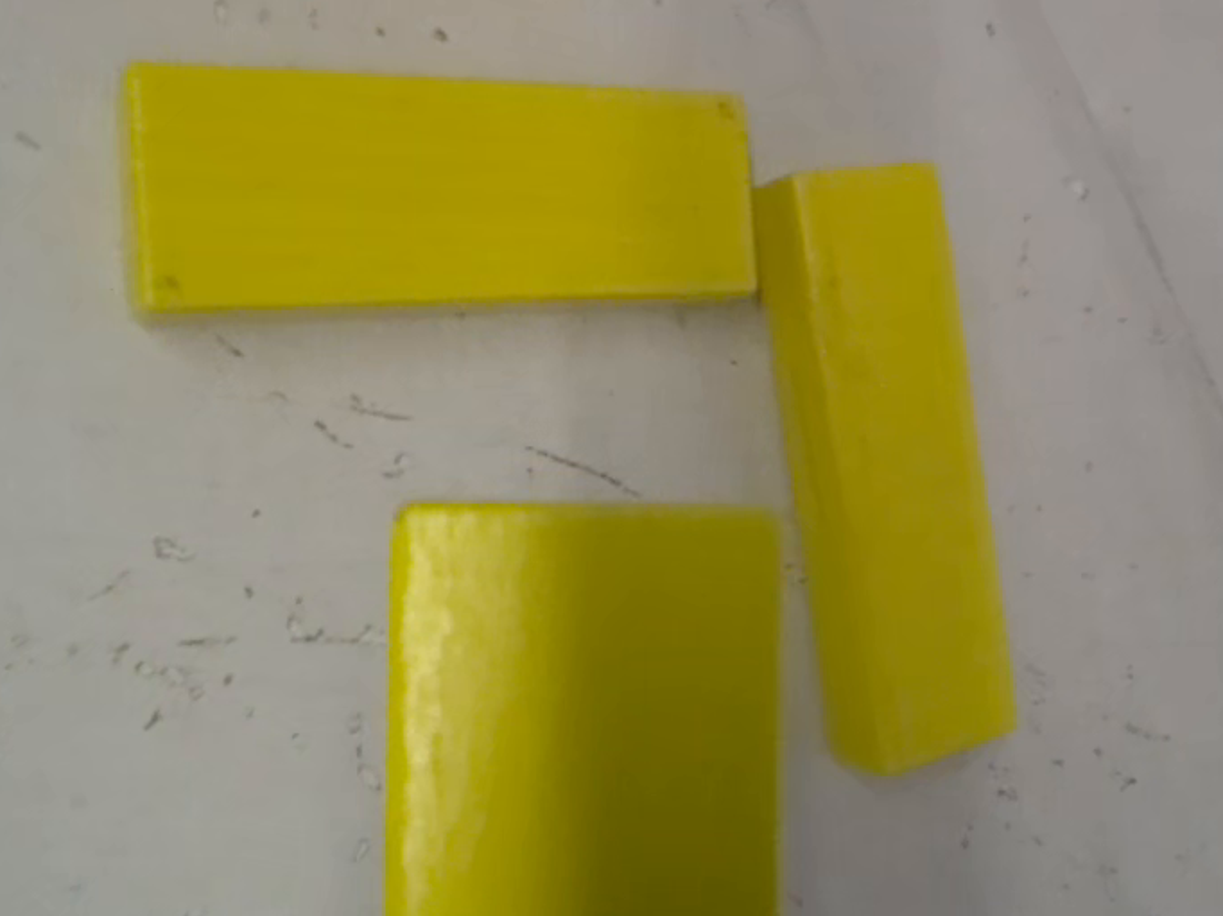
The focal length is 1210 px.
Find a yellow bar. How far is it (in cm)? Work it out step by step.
Location: (867, 337)
Edges: (796, 481), (978, 454)
Size in the image = sqrt((978 - 796)**2 + (481 - 454)**2) = 184 px
Real size ~ 3.2 cm
Depth = focal length * real size / size in the image = 1210 * 3.2 / 184 = 21.0 cm
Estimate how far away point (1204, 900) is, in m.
0.25
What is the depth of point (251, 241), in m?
0.15
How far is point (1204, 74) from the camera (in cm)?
25.9
